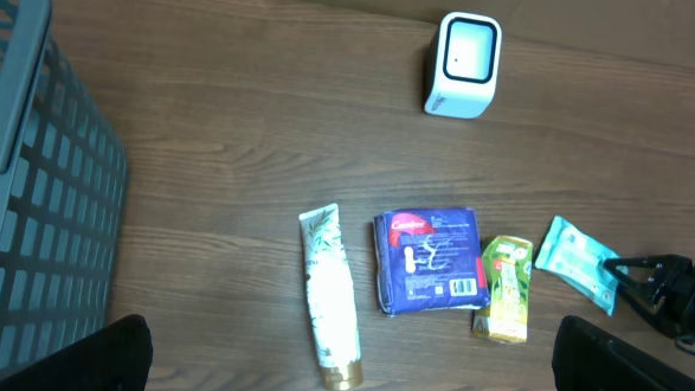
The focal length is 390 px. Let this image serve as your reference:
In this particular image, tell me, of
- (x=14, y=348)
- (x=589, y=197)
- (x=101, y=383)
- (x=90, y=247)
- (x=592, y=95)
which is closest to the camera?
(x=101, y=383)

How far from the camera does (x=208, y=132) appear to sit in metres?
0.519

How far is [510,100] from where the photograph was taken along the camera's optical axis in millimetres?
612

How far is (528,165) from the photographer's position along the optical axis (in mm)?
586

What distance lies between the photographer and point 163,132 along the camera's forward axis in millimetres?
510

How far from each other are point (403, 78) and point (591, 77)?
334 millimetres

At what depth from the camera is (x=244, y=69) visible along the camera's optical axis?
0.552 metres

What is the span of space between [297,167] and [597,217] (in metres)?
0.457

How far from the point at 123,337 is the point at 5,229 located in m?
0.225

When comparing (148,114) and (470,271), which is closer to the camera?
(470,271)

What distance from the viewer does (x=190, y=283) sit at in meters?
0.466

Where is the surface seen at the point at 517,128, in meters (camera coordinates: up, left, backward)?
(0.104, -0.266, -0.600)

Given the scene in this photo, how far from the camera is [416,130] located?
571mm

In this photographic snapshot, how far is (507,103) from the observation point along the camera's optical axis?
1.998 feet

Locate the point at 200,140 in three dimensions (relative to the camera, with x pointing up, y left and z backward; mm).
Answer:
(74, 197, -515)

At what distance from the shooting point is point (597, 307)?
1.776 feet

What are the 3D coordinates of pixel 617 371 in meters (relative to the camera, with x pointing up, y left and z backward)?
(-0.032, -0.049, -0.068)

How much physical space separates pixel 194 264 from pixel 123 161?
0.487 feet

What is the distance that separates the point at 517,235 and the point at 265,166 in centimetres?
37.1

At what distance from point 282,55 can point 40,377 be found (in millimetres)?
557

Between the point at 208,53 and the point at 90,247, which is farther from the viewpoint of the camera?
the point at 208,53

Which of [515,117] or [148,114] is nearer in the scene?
[148,114]

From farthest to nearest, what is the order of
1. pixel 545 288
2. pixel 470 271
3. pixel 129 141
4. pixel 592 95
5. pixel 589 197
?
pixel 592 95 > pixel 589 197 > pixel 545 288 > pixel 129 141 > pixel 470 271
